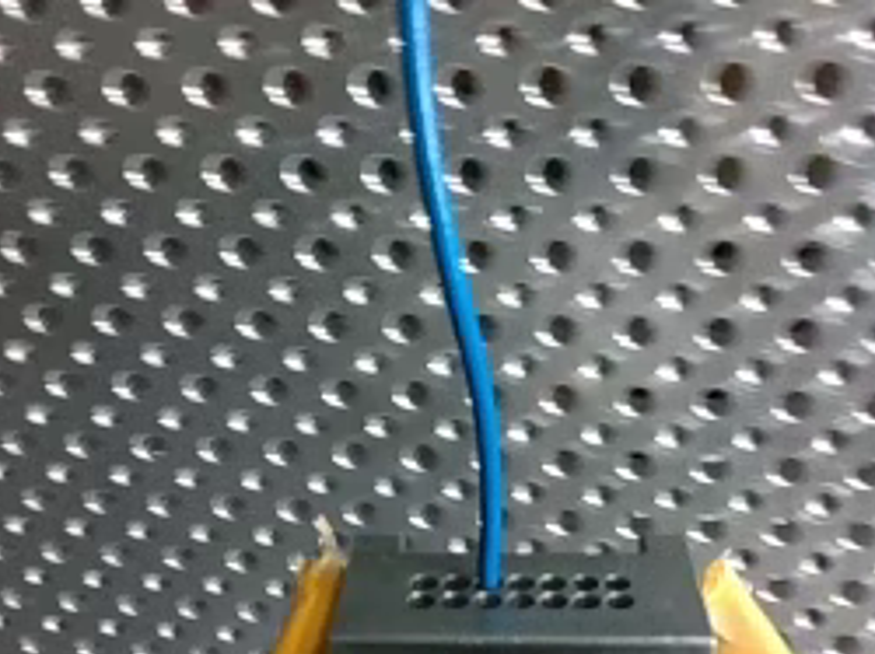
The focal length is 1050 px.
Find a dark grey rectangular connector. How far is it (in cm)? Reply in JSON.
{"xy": [589, 634], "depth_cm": 11.8}
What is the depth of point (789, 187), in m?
0.242
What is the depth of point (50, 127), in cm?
25.8
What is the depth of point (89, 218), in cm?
26.9
